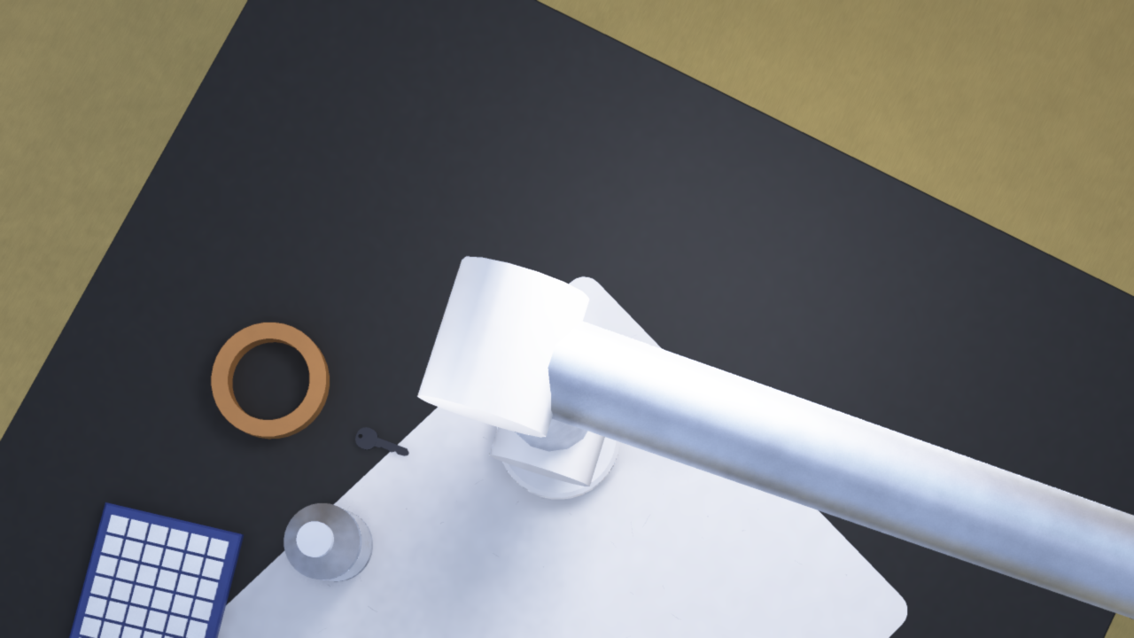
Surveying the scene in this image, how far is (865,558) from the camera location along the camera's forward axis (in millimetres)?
1749

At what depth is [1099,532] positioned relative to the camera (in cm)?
125.2

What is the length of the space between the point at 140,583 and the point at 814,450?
2.518 feet

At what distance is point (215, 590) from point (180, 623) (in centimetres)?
4.3

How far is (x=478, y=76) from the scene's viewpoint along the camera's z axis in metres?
1.82

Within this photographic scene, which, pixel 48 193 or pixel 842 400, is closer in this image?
pixel 842 400

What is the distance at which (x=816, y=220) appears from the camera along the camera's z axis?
5.897ft

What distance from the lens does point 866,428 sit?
4.080ft

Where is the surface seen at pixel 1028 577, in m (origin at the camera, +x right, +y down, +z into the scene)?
(0.306, 0.172, 1.262)

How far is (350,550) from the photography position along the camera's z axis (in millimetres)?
1637

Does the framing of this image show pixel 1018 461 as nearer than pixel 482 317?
No

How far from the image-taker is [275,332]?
176.0 centimetres

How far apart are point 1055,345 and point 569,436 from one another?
54.8 cm

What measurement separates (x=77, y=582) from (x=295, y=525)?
0.25 m

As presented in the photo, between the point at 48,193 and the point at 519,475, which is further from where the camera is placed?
the point at 48,193

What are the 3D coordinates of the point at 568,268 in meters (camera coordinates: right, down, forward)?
(0.001, -0.048, 1.792)

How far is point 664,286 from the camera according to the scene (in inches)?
70.42
